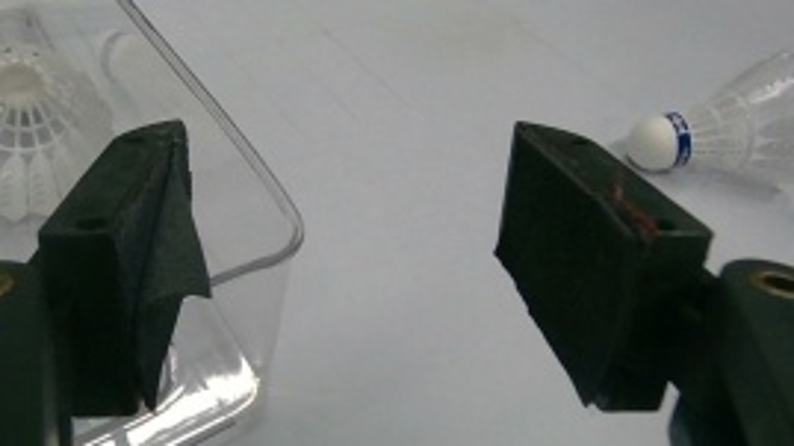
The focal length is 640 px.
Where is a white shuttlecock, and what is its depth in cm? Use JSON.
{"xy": [760, 134], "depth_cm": 28.7}
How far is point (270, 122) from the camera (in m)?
0.293
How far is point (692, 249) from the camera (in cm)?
7.7
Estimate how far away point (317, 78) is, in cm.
32.4
